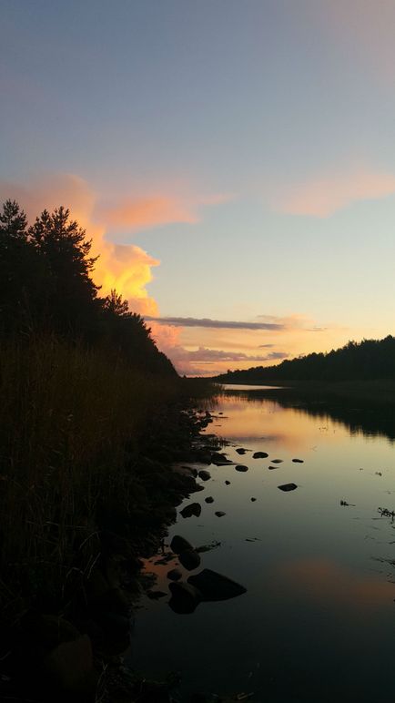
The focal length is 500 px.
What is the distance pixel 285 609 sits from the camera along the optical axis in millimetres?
6223

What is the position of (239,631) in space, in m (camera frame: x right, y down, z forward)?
(0.48, 3.20, 5.67)

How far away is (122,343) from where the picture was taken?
53812 mm

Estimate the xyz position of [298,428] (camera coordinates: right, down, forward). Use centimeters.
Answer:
(586, 448, 2883)

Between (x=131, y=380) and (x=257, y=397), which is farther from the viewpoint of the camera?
(x=257, y=397)

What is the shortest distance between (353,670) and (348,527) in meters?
4.74

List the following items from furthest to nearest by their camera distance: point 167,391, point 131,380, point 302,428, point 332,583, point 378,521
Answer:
point 167,391 → point 302,428 → point 131,380 → point 378,521 → point 332,583

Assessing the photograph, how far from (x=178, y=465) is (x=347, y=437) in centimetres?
1211

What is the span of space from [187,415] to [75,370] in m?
22.8

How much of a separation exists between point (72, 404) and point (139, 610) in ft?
9.53

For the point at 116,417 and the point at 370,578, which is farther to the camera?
the point at 116,417

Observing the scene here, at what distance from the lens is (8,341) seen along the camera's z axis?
7543mm

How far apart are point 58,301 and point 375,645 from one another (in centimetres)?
3754

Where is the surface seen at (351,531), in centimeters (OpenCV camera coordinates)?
(290, 338, 931)

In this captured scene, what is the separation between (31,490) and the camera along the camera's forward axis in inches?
196

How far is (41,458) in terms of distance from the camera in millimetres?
5438

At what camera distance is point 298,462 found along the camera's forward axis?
56.6 feet

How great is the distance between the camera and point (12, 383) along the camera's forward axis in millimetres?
5734

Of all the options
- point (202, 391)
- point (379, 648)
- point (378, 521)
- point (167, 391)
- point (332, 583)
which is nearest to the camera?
point (379, 648)

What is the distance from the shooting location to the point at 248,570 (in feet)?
24.3

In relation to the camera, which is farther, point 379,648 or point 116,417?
point 116,417

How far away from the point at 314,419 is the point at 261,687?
103 feet

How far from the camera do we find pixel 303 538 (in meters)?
8.91
